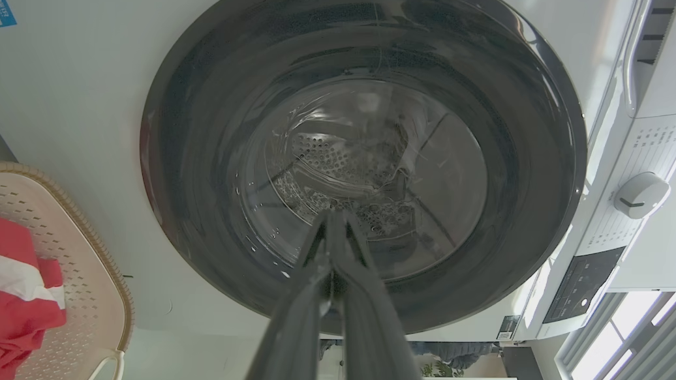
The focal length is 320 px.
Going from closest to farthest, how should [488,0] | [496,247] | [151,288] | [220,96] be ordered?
[488,0], [220,96], [496,247], [151,288]

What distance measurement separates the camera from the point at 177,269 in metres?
0.473

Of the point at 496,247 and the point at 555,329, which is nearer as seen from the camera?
the point at 496,247

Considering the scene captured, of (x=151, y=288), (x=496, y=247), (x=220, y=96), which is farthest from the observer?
(x=151, y=288)

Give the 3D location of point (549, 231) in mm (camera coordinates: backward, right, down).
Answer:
(-348, 234, 46)

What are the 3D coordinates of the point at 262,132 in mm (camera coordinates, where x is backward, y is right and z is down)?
(-359, -84, -65)

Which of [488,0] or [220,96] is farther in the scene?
[220,96]

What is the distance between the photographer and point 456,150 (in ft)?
1.139

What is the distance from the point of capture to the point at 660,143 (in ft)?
1.123

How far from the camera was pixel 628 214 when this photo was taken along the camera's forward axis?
383 mm

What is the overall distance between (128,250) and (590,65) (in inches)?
23.69

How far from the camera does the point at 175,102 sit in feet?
1.024

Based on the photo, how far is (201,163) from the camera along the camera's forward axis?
35.4cm

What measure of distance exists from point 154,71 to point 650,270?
2.421 feet

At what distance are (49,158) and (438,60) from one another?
0.465 m

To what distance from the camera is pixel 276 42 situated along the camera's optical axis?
286mm

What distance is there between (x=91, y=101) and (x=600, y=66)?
0.505 meters

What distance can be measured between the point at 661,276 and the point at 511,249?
13.45 inches

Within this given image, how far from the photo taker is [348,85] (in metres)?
0.321

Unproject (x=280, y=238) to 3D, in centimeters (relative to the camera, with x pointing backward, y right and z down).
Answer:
(-45.8, -8.3, 7.0)

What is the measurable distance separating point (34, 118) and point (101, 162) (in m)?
0.085

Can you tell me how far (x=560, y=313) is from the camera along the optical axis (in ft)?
1.670
